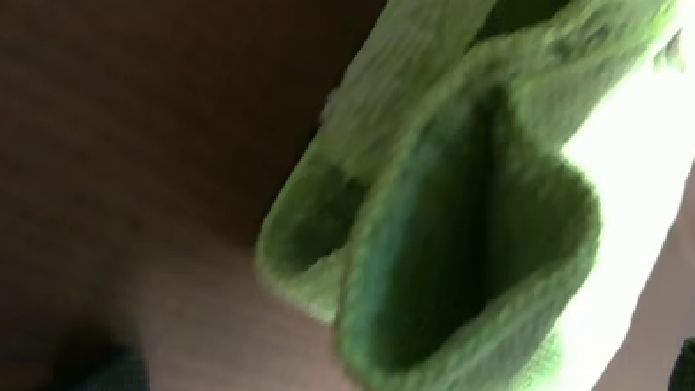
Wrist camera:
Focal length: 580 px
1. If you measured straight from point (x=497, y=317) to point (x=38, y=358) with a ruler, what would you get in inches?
2.7
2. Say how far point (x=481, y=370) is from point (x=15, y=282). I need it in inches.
2.6
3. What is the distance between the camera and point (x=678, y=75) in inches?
5.4
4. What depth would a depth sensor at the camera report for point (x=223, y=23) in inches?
3.9
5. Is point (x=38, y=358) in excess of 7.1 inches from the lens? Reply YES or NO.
NO
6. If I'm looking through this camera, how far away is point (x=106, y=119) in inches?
3.5
